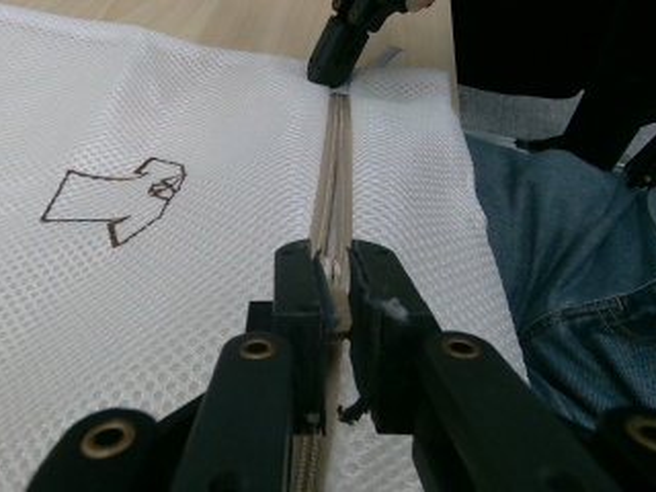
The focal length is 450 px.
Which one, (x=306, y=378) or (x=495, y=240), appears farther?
(x=495, y=240)

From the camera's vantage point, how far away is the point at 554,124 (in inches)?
69.21

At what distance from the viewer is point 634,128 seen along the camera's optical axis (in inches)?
19.76

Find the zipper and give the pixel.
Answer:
(333, 206)

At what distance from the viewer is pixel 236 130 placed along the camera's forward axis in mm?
258

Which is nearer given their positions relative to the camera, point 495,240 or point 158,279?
point 158,279

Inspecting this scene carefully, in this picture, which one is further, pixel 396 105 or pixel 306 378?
pixel 396 105

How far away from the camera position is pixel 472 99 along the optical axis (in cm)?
174.6

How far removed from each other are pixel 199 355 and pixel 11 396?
0.068m

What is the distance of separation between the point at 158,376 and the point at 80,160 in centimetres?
12.7

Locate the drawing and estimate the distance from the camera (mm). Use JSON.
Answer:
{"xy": [117, 201], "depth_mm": 211}

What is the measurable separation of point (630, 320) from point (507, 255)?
0.286 ft

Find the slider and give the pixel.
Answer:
(333,275)

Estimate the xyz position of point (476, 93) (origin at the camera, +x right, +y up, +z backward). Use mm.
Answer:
(575, 595, -1777)

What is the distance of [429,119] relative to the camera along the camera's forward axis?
278 millimetres

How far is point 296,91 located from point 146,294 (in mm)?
169

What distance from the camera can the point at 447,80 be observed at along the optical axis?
1.004 ft

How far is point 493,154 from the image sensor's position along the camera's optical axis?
0.382 metres

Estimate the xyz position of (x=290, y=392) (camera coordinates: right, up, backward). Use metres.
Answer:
(-0.005, -0.021, -0.062)

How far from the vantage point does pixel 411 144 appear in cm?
26.1
